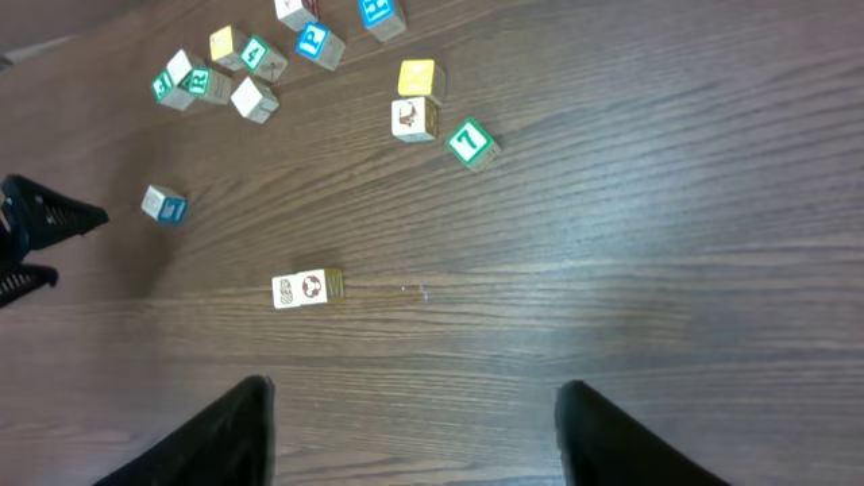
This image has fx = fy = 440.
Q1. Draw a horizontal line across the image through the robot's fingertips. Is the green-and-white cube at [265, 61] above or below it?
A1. above

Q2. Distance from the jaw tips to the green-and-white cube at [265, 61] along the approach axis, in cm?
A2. 40.1 cm

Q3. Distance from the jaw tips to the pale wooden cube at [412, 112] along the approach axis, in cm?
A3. 30.8 cm

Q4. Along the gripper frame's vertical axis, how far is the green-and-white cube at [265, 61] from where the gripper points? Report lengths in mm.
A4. up by 54 mm

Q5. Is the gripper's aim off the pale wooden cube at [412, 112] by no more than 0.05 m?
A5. yes

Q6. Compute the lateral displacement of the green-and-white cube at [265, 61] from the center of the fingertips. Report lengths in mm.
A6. left by 167 mm

